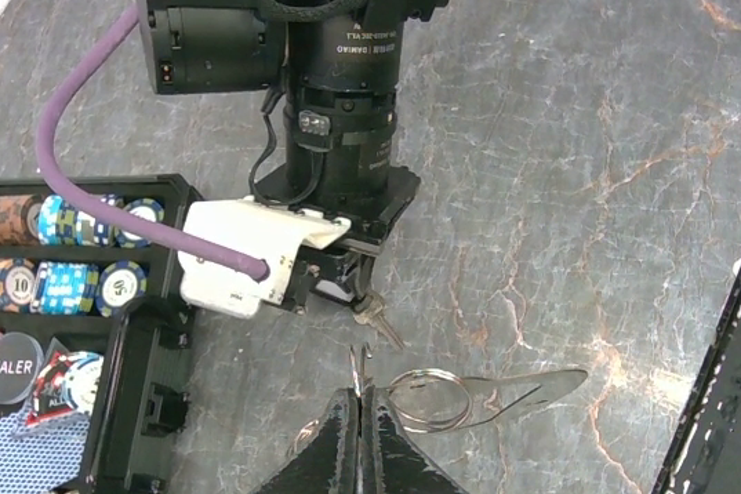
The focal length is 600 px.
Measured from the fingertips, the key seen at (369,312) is 280 millimetres away.
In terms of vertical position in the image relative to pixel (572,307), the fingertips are further down.
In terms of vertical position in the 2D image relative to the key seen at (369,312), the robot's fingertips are further down.
